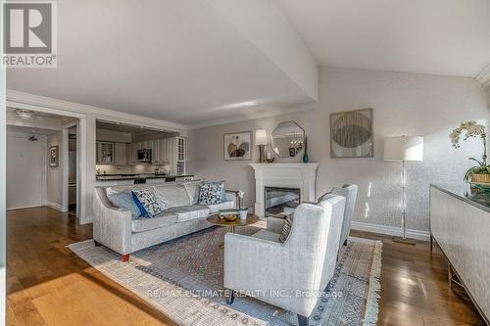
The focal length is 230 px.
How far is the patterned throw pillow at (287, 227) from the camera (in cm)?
177.1
